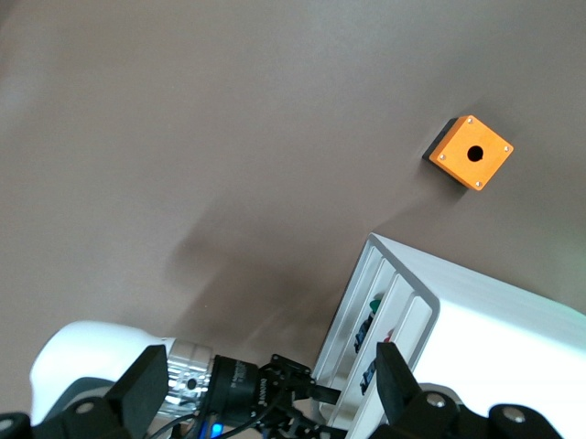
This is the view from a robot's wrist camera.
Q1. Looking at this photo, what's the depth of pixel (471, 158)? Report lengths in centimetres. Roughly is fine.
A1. 48 cm

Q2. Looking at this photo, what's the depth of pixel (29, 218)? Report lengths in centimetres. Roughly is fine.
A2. 57 cm

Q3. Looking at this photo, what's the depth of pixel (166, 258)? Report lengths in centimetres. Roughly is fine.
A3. 58 cm

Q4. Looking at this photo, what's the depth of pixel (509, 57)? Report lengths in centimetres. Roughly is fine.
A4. 50 cm

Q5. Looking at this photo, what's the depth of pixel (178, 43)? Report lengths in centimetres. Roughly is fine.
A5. 51 cm

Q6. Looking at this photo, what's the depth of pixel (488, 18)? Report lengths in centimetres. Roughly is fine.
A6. 49 cm

